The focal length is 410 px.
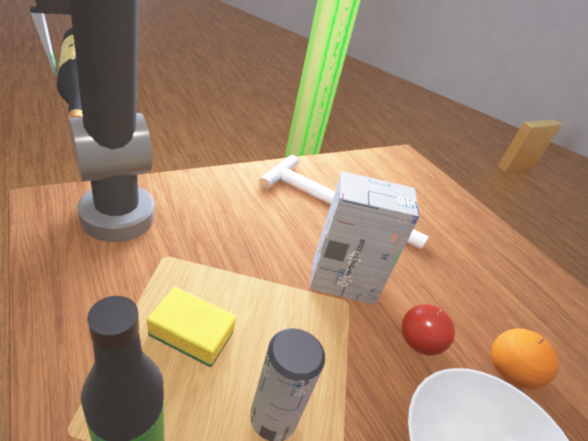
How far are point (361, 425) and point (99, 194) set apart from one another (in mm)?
454

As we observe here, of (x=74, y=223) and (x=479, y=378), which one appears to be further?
(x=74, y=223)

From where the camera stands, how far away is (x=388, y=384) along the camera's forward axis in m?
0.519

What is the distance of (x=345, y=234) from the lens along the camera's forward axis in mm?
540

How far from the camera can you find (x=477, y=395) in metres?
0.507

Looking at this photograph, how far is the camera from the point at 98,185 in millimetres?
562

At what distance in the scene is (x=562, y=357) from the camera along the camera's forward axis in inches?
24.04

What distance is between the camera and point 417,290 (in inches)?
25.80

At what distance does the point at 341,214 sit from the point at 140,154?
27.8cm

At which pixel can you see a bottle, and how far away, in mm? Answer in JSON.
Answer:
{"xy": [121, 378], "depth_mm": 272}

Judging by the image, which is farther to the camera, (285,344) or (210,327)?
(210,327)

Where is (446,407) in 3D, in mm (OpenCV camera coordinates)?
(179, 220, 498)

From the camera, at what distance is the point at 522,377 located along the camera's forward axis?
521mm

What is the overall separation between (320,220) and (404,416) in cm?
34.8

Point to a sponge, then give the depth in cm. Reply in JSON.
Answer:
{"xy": [191, 326], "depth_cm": 48.2}

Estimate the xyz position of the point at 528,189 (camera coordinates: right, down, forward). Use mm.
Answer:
(1272, -167, 2335)

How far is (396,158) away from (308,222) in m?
0.356

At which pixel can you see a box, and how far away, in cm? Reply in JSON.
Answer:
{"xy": [363, 237], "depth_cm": 53.9}

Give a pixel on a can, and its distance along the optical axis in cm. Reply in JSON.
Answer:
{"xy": [286, 383], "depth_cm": 36.0}

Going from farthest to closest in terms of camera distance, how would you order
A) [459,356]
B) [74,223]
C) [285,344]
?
[74,223], [459,356], [285,344]

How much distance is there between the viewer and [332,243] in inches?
21.75
